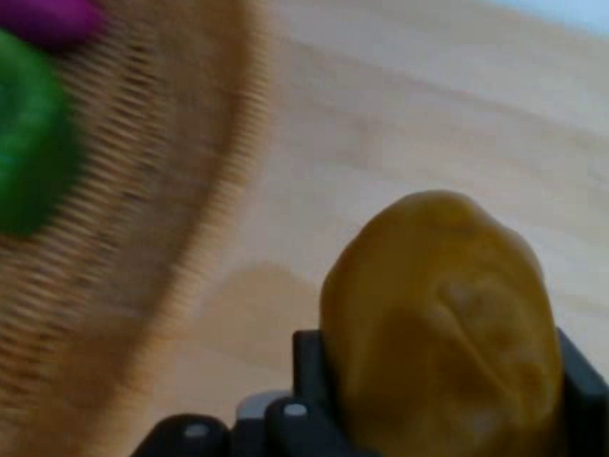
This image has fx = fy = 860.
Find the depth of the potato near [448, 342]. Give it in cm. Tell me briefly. Close to 14.7 centimetres.
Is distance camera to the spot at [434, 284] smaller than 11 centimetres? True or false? false
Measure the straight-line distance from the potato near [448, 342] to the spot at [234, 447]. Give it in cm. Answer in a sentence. It comes to 4.0 centimetres.
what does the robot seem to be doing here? picking up or moving an object
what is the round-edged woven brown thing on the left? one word basket
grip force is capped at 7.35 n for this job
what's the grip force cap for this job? the grip force is capped at 7.35 n.
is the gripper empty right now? no, it's holding something
